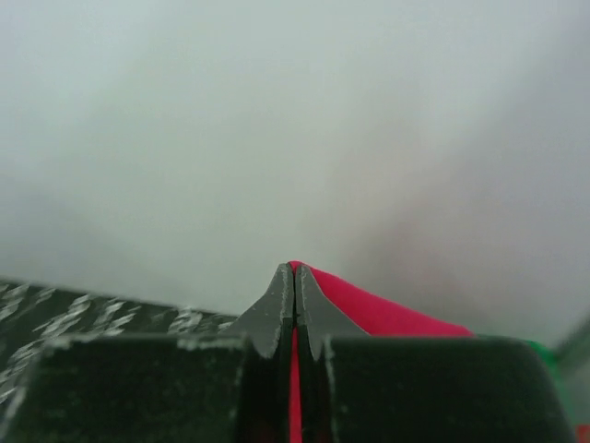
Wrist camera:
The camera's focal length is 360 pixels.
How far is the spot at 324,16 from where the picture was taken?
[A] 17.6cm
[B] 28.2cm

B

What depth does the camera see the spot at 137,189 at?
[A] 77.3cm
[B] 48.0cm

B

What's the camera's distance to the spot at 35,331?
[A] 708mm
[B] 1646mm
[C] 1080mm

A

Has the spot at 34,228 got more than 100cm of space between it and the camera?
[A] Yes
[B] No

B

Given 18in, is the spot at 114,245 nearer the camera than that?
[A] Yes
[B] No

B

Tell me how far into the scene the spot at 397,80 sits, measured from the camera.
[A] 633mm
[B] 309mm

B

